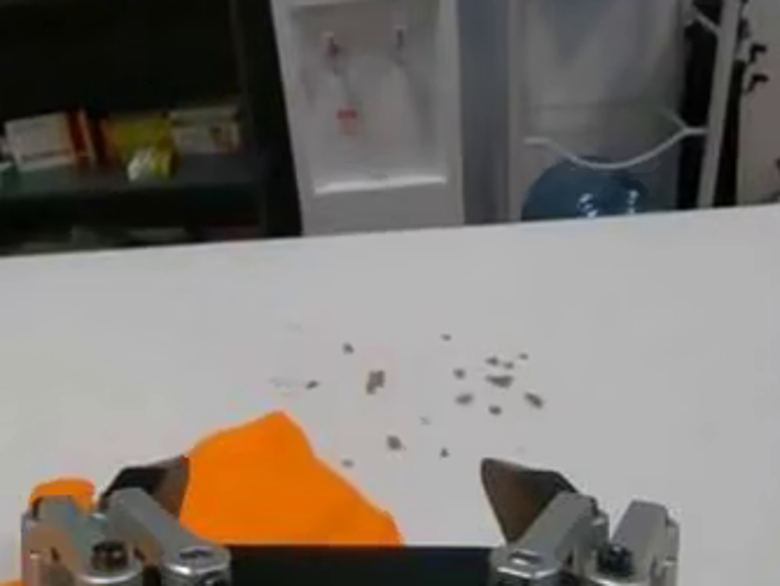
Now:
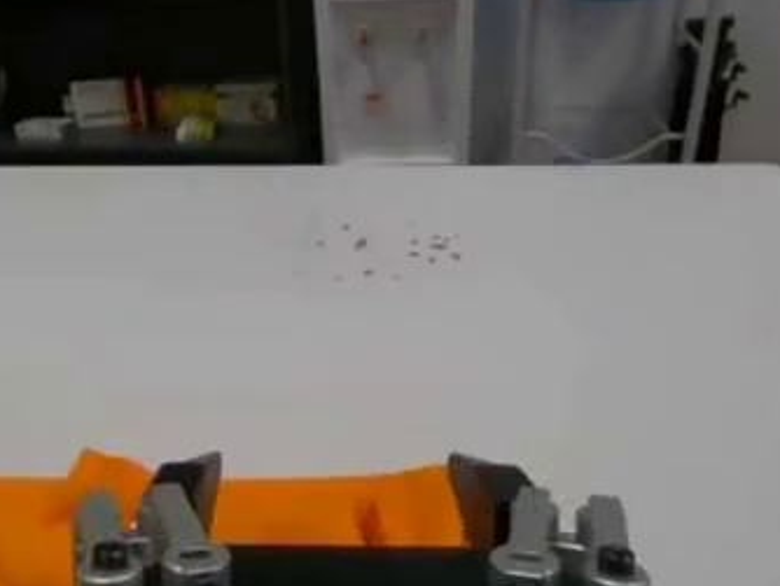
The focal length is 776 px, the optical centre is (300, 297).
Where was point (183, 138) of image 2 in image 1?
[136, 175]
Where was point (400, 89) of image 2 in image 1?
[379, 103]
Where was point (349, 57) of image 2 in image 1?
[317, 69]
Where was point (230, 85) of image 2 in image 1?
[185, 110]
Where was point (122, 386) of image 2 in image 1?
out of view
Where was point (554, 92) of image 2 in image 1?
[548, 90]
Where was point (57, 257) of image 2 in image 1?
out of view
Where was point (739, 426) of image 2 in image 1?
out of view
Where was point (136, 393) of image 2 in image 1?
out of view
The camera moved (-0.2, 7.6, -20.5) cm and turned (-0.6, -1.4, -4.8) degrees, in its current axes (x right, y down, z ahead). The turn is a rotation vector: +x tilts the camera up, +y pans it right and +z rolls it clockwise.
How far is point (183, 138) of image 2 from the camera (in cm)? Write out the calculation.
In image 1: (136, 175)
Lens distortion: small
Corrected for the turn = (136, 175) rotated by (0.6, 1.4, 4.8) degrees = (166, 155)
Disparity in x = 166 - 183 = -17 px
Pixels from centre = 166 - 300 = -134 px
Depth = (focal length * move right - pixels from centre * move ahead) / disparity = (776 * (-0.2) - (-134) * (-20.5)) / (-17) = (-155.2 - 2747) / (-17) = -2902.2 / (-17) = 170.7 cm
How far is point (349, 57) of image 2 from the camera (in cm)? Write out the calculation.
In image 1: (317, 69)
Lens distortion: small
Corrected for the turn = (317, 69) rotated by (0.6, 1.4, 4.8) degrees = (355, 63)
Disparity in x = 355 - 349 = 6 px, too small to triangulate
Depth ~ 147.4 cm
